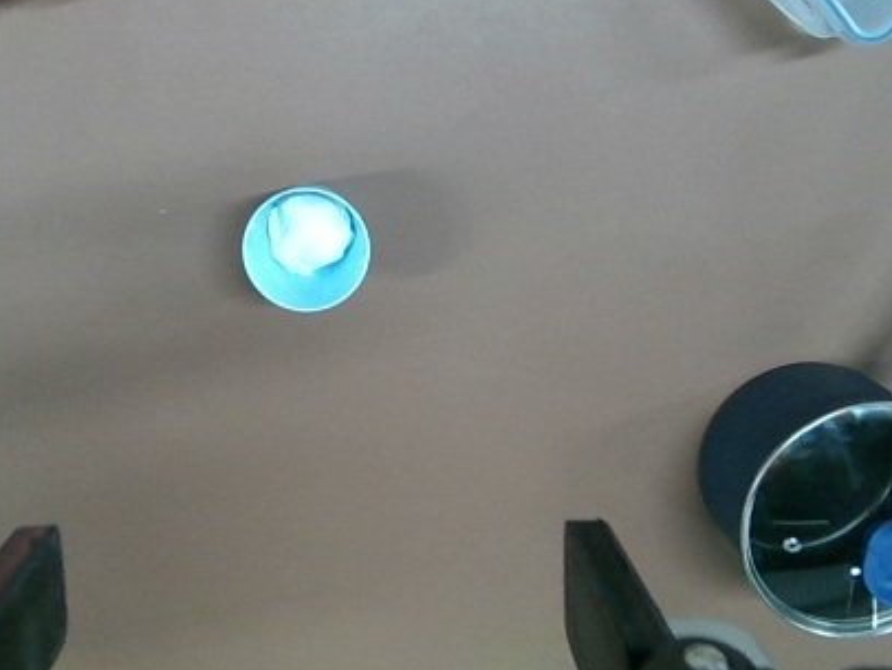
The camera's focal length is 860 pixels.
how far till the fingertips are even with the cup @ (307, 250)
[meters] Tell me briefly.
Looking down the gripper's axis, the fingertips are behind the cup @ (307, 250) by 0.422m.
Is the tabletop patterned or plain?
It is a plain brownish-grey with soft shadows across it.
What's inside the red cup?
The cup is blue, not red; something white is inside.
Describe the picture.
A robot gripper hovers over a brownish surface holding a small blue cup with something white in it, a dark pot with a glass lid, and part of a clear container.
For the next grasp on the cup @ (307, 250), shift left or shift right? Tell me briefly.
The cup @ (307, 250) lies to the gripper's left.
